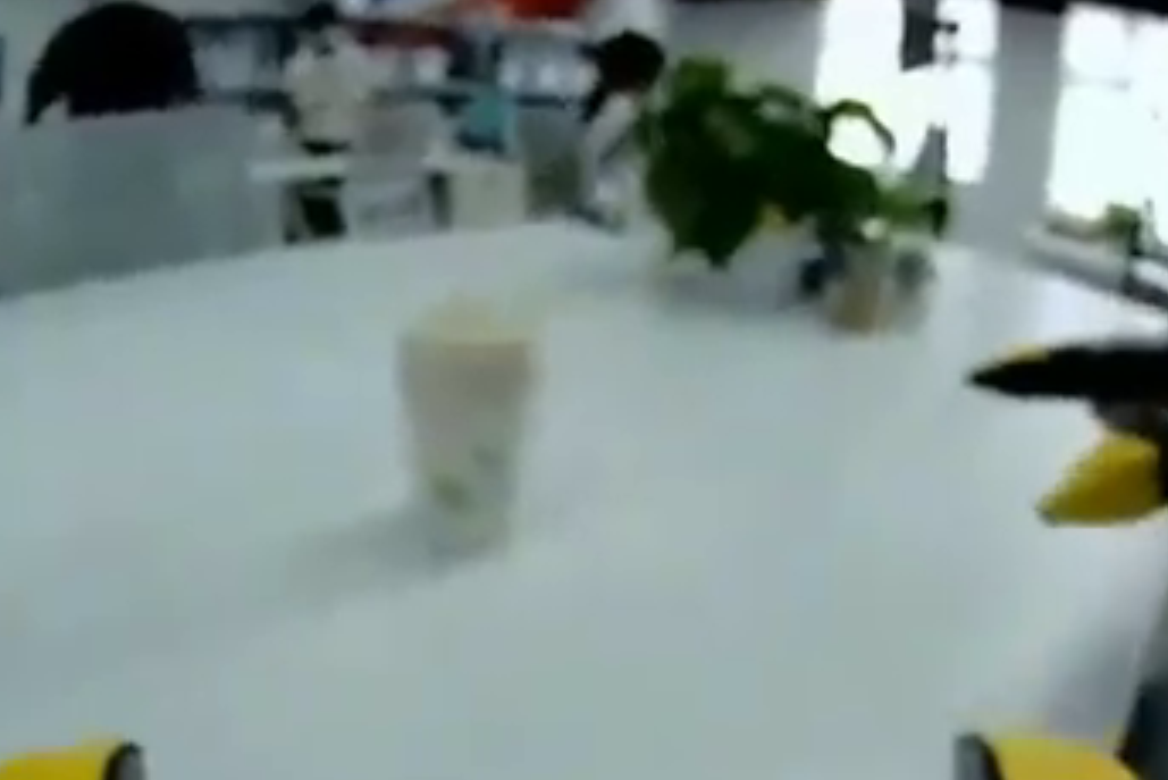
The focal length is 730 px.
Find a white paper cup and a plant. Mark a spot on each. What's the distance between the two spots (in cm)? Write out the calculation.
White paper cup: at (468, 366), depth ≈ 31.8 cm
Plant: at (740, 154), depth ≈ 72.1 cm
Gap in the image plane ≈ 37.4 cm
Depth gap = 72.1 − 31.8 = 40.3 cm
Straight-line distance = √(gap in the image plane² + depth gap²) = √(37.4² + 40.3²) = 55.0 cm
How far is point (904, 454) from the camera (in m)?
0.499
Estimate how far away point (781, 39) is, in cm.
543.8
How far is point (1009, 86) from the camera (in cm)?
406.0
